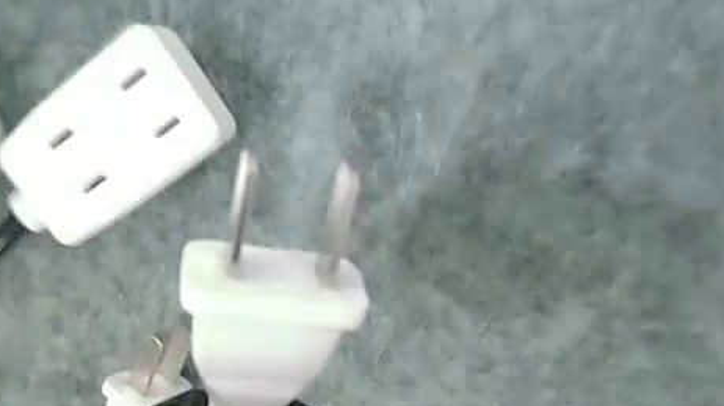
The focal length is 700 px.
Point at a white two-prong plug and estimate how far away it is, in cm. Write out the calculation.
Pixel: (273, 309)
Edges: (193, 322), (367, 308)
Span in pixels = √((367 - 193)² + (322 - 308)²) = 175 px
True span ≈ 2.1 cm
Distance from the camera = focal length × true span / span in pixels = 700 × 2.1 / 175 = 8.4 cm
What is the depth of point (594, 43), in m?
0.17
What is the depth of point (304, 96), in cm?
17.3
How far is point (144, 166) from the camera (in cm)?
15.5
